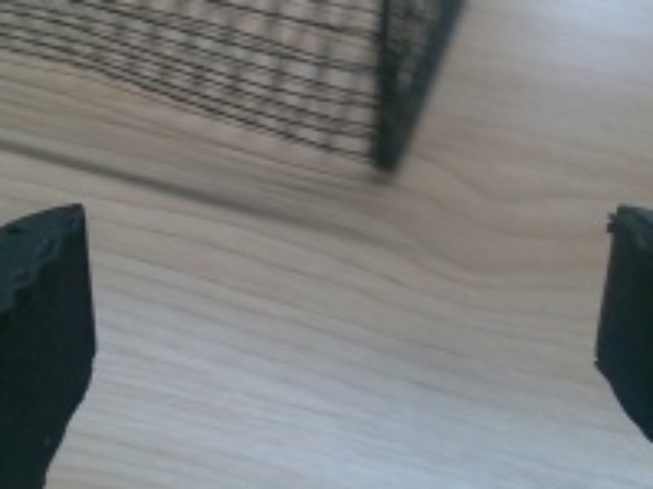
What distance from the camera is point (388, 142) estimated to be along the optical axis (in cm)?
20.3

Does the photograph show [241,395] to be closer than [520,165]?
Yes

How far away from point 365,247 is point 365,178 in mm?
24

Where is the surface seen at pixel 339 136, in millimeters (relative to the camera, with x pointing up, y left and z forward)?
(33, -4, 219)

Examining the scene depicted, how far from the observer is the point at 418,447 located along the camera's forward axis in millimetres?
164

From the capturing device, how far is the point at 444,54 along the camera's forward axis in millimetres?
240

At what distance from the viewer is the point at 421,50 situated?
8.73 inches

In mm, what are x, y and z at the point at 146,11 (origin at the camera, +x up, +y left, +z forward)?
(86, 67, 256)

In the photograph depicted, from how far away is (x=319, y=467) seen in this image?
16.1 centimetres

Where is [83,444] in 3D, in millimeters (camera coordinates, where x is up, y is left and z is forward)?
(-47, 57, 166)

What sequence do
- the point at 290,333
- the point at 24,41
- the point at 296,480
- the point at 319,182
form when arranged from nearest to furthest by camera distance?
the point at 296,480 → the point at 290,333 → the point at 319,182 → the point at 24,41

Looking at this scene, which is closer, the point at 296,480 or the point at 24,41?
the point at 296,480

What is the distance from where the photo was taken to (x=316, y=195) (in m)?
0.207

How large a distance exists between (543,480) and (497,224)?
0.069 metres

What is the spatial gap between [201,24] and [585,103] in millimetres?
133

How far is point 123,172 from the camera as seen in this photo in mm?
214

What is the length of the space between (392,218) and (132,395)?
0.084 m

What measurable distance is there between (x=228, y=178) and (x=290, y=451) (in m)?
0.084

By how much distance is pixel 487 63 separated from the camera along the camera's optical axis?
237 mm

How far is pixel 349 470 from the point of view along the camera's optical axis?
16.1 centimetres

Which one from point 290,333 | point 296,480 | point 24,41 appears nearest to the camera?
point 296,480

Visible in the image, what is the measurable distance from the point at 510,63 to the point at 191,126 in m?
0.106
